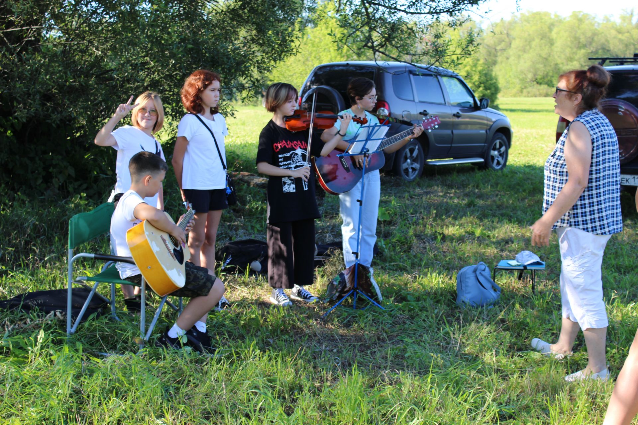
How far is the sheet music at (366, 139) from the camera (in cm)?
421.9
